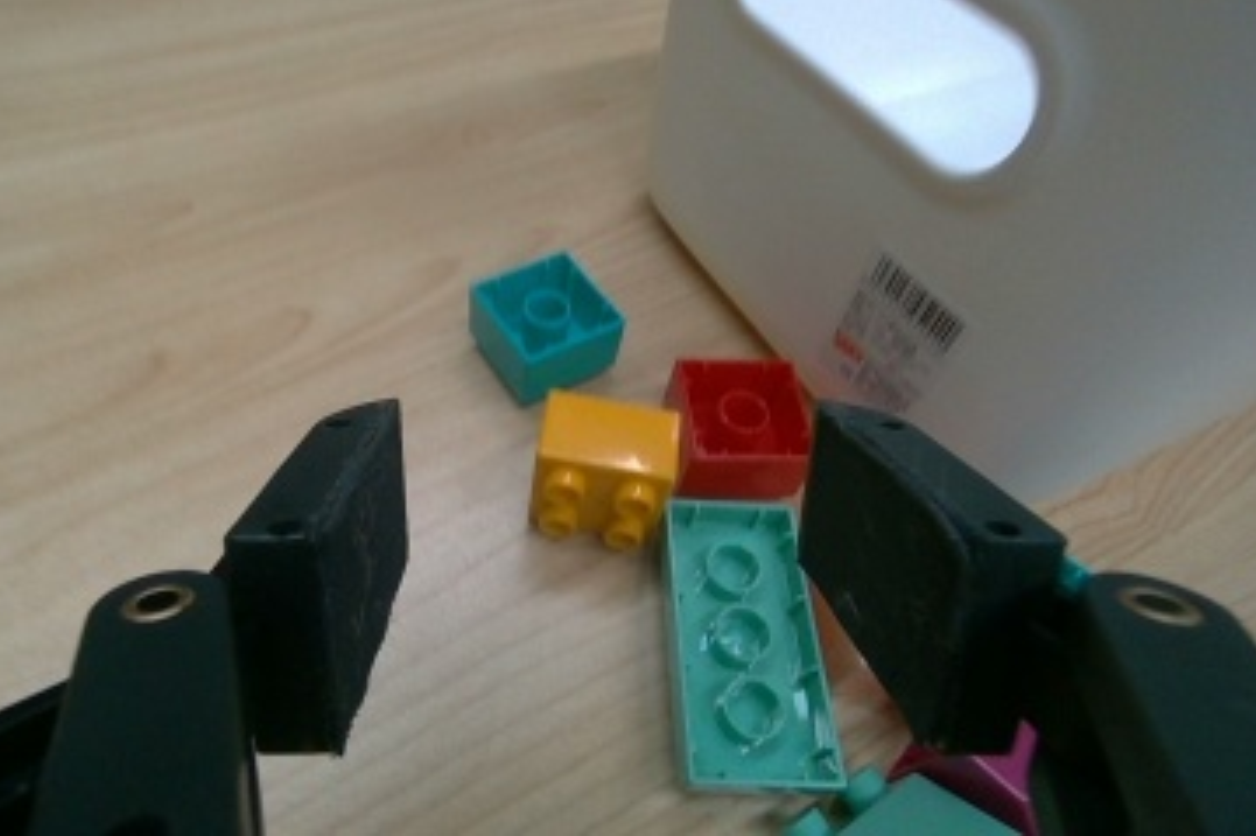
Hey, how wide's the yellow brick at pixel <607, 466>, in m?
0.030 meters

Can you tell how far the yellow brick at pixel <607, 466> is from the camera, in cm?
16.9 centimeters

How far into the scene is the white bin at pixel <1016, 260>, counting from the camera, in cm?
14.0 centimeters

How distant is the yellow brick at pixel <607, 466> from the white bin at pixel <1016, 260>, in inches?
3.5 inches

